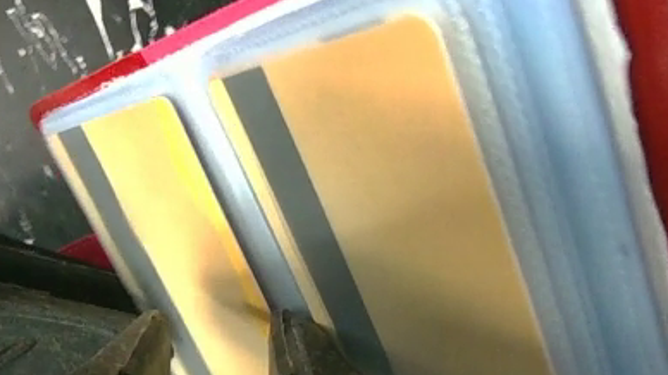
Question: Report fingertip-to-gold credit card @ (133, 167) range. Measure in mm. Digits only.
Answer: 39

